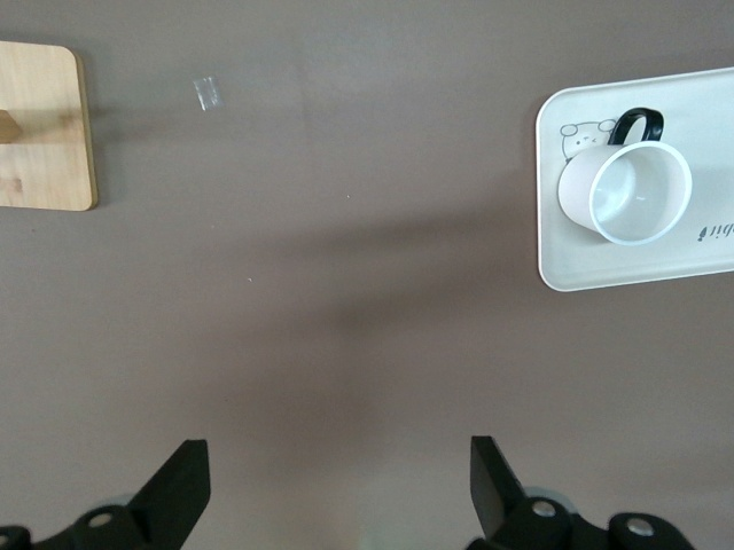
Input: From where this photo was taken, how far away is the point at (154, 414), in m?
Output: 0.558 metres
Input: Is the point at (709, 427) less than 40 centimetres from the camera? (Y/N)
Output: N
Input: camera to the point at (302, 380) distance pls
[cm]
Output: 54.8 centimetres
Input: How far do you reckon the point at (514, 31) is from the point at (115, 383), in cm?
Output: 60.2 centimetres
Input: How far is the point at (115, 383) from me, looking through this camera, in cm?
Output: 54.4 centimetres
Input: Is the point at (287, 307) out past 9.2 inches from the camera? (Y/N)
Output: Y
